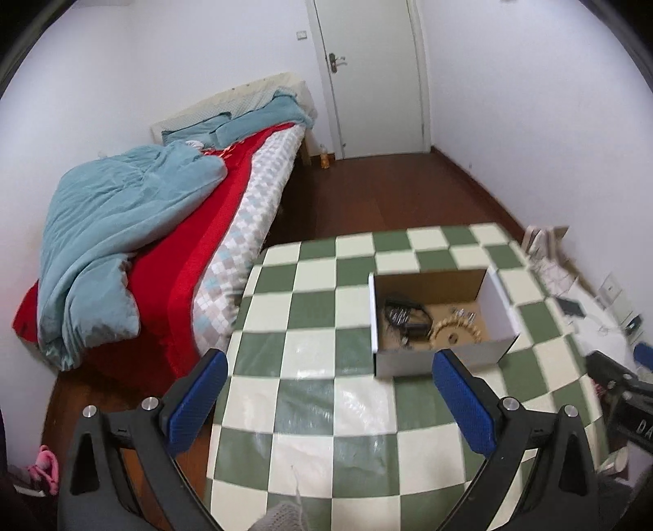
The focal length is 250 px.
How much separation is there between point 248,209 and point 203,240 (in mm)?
195

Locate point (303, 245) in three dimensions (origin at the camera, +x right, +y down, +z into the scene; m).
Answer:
(-0.052, -0.067, 0.521)

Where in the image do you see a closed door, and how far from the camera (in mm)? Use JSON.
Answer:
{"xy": [367, 73], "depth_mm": 1564}

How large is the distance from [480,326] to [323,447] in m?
0.270

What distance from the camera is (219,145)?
59.55 inches

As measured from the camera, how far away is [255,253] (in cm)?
59.0

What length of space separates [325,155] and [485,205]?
138.1cm

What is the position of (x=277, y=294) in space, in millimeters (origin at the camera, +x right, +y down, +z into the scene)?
(-88, 30, 428)

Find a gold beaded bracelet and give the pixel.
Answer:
[455, 333]

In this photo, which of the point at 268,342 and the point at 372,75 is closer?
the point at 268,342

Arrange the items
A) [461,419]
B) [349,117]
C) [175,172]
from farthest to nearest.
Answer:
[349,117]
[175,172]
[461,419]

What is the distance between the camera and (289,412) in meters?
0.277

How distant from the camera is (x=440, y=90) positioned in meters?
1.451

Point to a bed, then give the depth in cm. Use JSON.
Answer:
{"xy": [171, 228], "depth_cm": 57.3}

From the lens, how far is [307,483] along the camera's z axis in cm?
20.9

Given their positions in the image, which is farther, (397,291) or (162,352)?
(162,352)

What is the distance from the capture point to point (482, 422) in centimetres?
6.0

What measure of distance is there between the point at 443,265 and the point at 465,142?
1.545 metres

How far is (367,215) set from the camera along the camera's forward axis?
4.539ft

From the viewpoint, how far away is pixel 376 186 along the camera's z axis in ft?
5.366

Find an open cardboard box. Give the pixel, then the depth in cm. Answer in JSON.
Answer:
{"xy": [504, 304], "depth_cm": 25.6}
